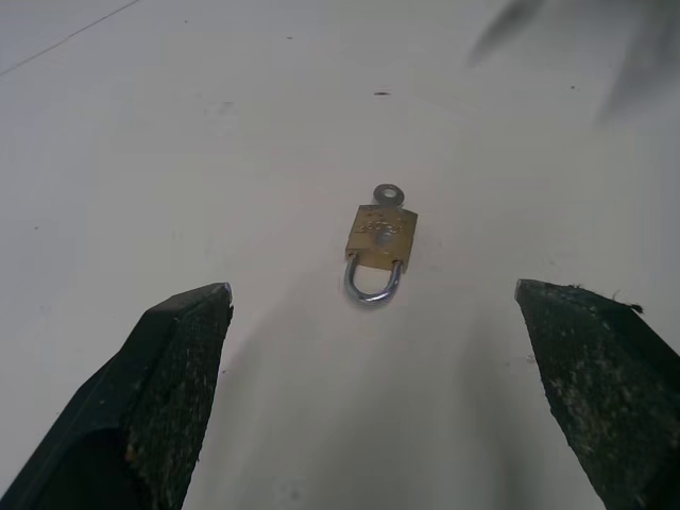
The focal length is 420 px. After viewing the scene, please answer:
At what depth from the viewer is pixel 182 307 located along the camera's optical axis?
7.7 cm

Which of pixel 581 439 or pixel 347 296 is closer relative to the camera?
pixel 581 439

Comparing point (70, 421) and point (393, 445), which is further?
point (393, 445)

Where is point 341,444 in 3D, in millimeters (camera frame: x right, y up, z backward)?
(0, -53, -117)

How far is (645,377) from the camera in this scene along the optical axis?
0.06m

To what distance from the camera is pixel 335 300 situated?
0.480 feet

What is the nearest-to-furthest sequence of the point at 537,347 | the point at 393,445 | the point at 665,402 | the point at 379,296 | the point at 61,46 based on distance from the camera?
the point at 665,402 → the point at 537,347 → the point at 393,445 → the point at 379,296 → the point at 61,46

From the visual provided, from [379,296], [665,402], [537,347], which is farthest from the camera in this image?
[379,296]

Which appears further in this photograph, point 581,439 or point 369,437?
point 369,437

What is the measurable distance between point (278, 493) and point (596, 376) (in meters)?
0.08

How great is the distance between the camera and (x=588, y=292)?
83 millimetres

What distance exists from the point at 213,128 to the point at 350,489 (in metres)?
0.17

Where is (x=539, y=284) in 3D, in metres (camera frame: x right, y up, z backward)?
(0.045, -0.006, -0.094)

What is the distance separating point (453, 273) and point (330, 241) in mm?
47

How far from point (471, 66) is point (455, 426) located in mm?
181

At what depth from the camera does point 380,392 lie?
0.406 feet

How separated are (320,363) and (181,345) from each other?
66 mm

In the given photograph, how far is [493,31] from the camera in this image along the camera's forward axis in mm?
233

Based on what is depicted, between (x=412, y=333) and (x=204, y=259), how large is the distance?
3.19 inches

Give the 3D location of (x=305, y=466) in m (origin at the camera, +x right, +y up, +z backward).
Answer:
(-0.009, -0.057, -0.113)

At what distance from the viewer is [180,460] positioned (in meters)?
0.07

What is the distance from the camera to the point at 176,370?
7.0 centimetres

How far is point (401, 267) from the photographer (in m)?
0.15
